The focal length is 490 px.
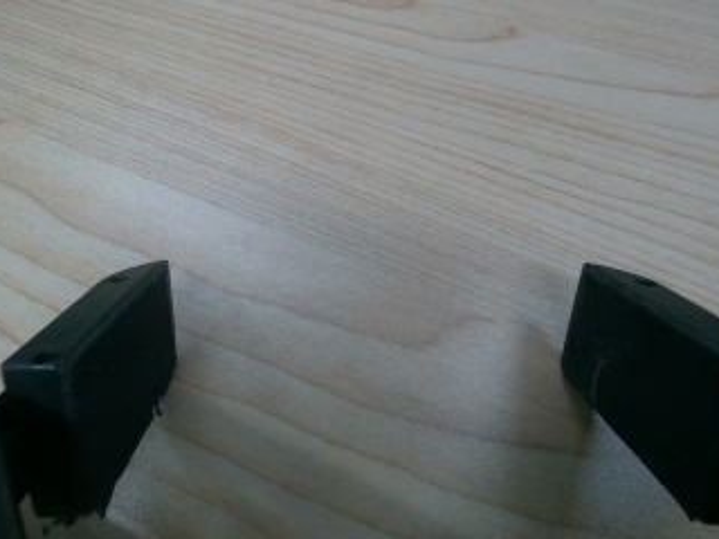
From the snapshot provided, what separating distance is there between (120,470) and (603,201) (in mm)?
119

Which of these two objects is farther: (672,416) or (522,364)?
(522,364)

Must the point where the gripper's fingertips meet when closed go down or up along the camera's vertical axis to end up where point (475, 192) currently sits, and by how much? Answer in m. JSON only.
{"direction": "up", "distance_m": 0.028}

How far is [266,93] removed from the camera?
134 millimetres

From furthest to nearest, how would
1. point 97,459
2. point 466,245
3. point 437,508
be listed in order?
point 466,245, point 437,508, point 97,459

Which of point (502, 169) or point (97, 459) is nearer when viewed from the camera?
point (97, 459)

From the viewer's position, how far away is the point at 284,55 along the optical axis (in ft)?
0.466

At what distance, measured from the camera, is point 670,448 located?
0.071m

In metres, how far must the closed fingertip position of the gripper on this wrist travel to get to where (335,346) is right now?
0.014

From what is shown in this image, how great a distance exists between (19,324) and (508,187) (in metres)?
0.117

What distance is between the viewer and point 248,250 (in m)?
0.111

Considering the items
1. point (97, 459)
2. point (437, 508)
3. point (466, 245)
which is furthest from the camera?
point (466, 245)

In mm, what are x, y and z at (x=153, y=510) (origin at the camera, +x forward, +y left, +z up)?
(85, 37, -44)

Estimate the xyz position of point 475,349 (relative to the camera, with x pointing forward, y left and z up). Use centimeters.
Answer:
(10.4, -2.4, -1.7)

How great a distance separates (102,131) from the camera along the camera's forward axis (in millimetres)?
125

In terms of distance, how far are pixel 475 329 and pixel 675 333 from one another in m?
0.041

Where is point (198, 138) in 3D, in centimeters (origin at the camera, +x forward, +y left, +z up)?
(12.6, 4.2, 3.5)

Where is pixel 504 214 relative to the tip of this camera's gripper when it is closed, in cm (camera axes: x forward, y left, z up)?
(0.8, -3.5, 2.2)

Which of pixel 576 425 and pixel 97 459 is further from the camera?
pixel 576 425

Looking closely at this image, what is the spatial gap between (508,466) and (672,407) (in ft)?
0.108

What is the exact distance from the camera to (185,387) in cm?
9.5

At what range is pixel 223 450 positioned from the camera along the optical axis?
90 millimetres

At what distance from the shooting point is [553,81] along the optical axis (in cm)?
14.3

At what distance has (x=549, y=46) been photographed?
0.493 feet

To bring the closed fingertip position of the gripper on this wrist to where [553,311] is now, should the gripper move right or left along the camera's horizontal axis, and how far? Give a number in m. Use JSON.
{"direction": "right", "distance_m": 0.042}

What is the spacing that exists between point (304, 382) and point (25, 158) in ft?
0.308
